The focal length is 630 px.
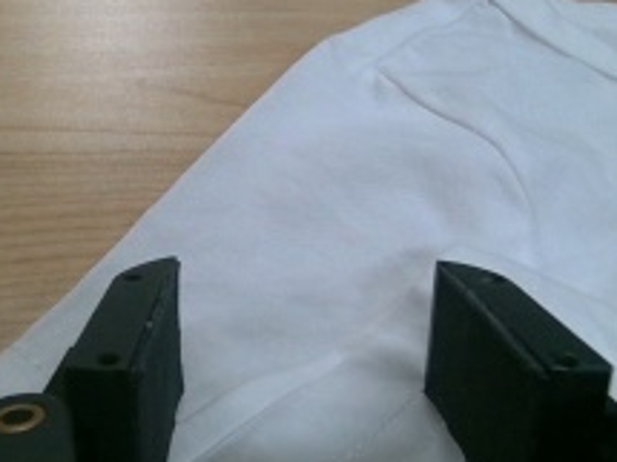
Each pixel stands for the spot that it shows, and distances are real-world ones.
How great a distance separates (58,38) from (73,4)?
0.049ft

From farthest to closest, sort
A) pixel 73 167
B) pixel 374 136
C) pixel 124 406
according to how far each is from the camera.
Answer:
pixel 374 136 → pixel 73 167 → pixel 124 406

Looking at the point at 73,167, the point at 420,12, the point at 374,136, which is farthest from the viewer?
the point at 420,12

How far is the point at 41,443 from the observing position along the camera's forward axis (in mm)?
58

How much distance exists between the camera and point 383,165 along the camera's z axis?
14.5 centimetres

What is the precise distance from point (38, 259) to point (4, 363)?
0.91 inches

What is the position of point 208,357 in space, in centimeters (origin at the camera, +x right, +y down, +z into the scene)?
(-1.6, 2.0, 9.6)

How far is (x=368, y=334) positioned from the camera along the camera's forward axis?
0.349 feet

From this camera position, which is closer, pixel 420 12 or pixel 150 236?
pixel 150 236

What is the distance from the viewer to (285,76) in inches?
6.42

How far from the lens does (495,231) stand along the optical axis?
14.1 centimetres

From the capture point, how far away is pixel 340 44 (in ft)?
0.58

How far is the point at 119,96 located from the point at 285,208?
0.05m

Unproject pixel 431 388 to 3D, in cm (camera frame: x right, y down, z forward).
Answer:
(1.9, 2.5, 9.7)

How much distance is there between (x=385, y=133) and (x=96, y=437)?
10.9cm

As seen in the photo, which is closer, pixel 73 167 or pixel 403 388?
pixel 403 388

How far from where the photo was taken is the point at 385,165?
5.73 inches

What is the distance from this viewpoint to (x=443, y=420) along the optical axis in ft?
0.30

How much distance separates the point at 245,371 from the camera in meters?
0.10

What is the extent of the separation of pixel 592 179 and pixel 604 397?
116 mm

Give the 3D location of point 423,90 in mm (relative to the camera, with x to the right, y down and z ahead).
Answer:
(30, -37, 173)

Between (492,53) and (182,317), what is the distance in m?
0.14
